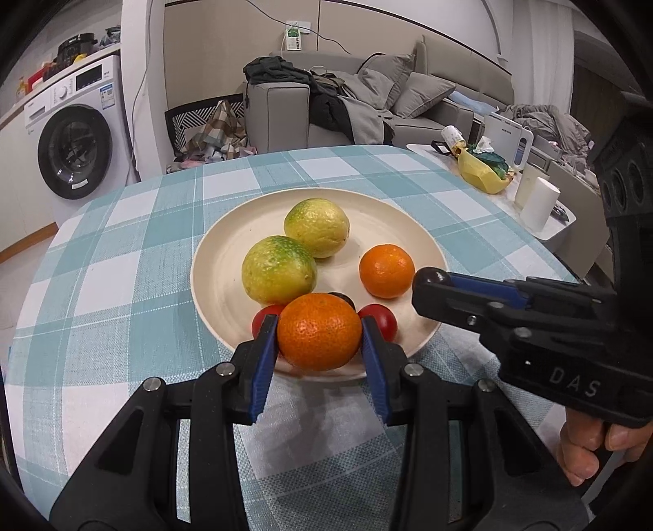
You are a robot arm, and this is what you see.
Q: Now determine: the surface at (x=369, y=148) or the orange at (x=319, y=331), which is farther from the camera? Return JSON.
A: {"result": "surface at (x=369, y=148)"}
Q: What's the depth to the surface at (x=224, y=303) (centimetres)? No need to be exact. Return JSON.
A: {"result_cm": 18}
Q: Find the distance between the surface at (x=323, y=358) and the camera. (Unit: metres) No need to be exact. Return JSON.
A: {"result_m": 0.11}
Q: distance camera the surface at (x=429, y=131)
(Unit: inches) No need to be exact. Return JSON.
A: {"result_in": 49}
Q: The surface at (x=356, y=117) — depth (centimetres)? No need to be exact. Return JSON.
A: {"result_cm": 108}
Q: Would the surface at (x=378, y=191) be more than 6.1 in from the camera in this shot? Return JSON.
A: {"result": true}
